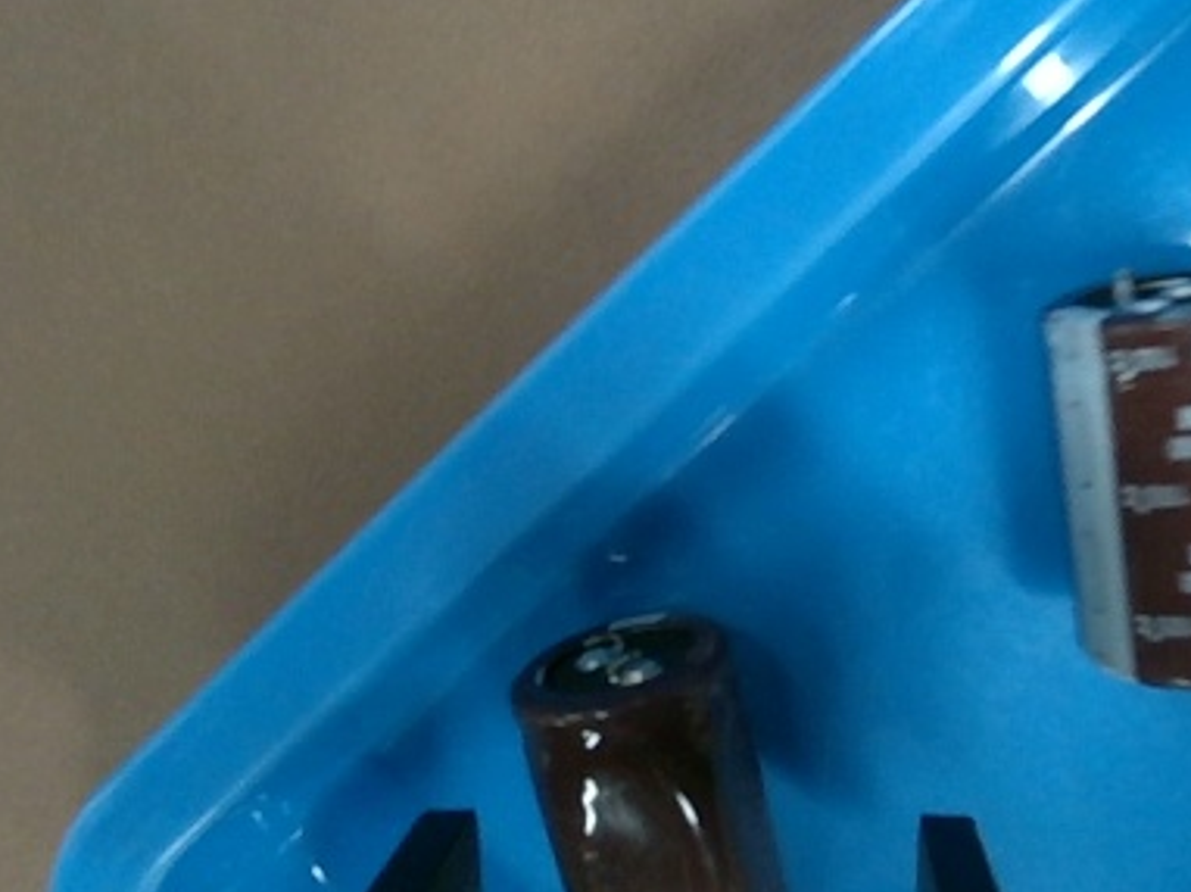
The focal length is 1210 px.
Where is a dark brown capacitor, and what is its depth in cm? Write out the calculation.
Position in the image: (646, 771)
Edge pixels: (566, 886), (772, 835)
Span in pixels = √((772 − 566)² + (886 − 835)²) = 212 px
Physical span ≈ 2.8 cm
Distance = focal length × physical span ÷ span in pixels = 1210 × 2.8 ÷ 212 = 16.0 cm
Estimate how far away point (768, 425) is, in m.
0.165
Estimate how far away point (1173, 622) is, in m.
0.142
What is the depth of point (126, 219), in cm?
16.7
